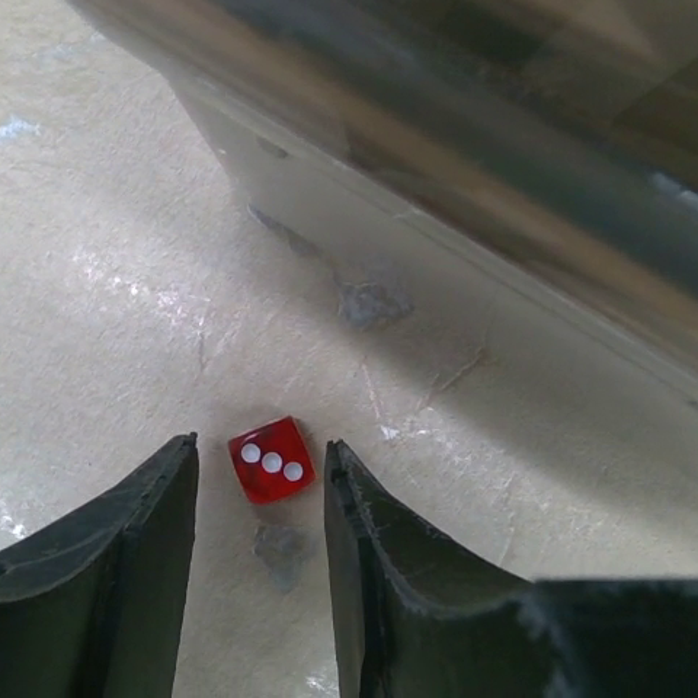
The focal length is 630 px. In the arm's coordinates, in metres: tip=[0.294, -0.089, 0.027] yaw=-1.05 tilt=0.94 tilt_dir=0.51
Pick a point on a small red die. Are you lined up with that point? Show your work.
Small red die: pixel (272, 464)
Going straight down, the gripper lands at: (260, 454)
Offset right in the image ≈ 0.003 m
Offset up in the image ≈ -0.003 m
Image right, in the arm's axes = (cos(yaw), sin(yaw)) = (cos(-1.05), sin(-1.05)) = (0.498, -0.867)
Image up, in the arm's axes = (-sin(yaw), cos(yaw)) = (0.867, 0.498)
Move = offset right · image right + offset up · image up = 0.003 · (0.498, -0.867) + (-0.003) · (0.867, 0.498) = (-0.001, -0.004) m
Target = tip + move = (0.294, -0.089) + (-0.001, -0.004) = (0.293, -0.093) m
Distance to move = √((-0.001)² + (-0.004)²) = 0.004 m
Lined up (within 0.02 m)? 0.004 < 0.02, so yes
